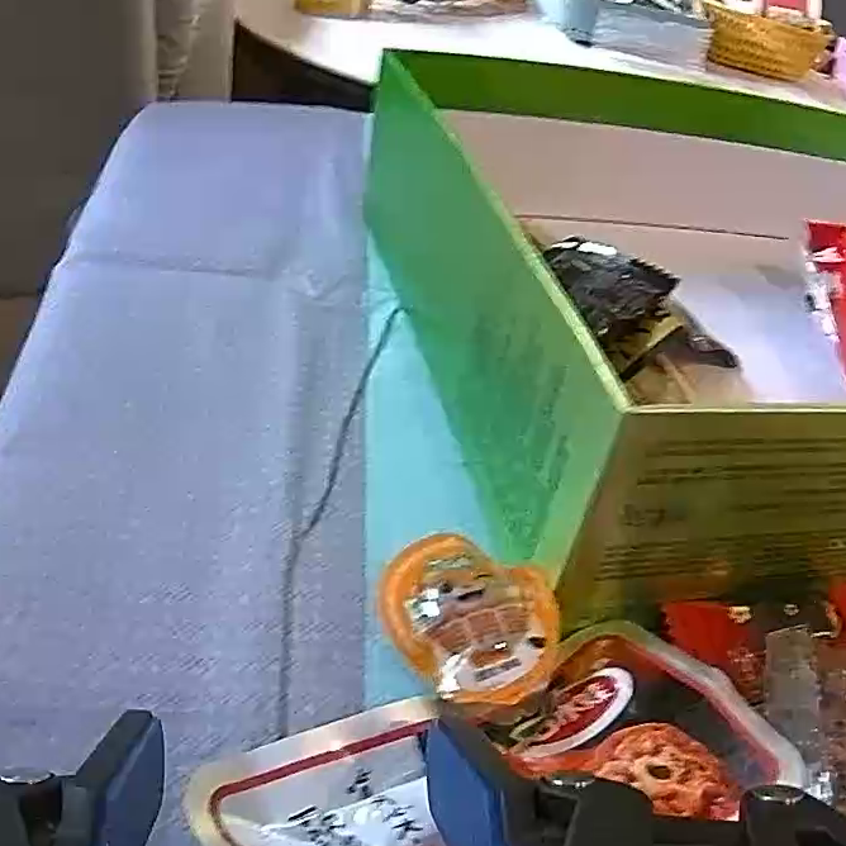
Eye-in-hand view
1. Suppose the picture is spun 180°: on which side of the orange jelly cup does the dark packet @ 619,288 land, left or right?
left
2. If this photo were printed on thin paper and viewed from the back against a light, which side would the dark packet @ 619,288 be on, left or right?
left
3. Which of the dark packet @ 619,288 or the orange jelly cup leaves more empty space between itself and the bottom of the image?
the dark packet
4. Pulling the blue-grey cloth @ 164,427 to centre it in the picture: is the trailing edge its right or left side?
left
